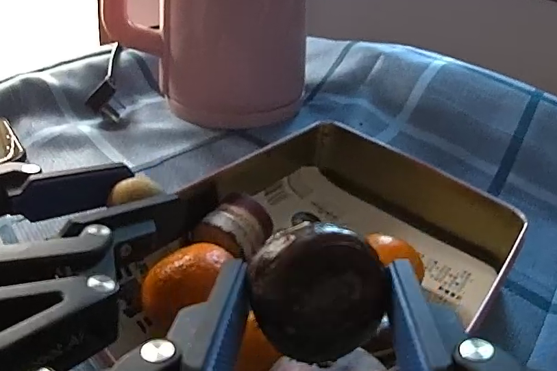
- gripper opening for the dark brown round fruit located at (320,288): 1.5 inches
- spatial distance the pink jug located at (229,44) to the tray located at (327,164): 5.2 inches
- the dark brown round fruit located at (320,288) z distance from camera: 4.2 inches
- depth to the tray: 11.7 inches
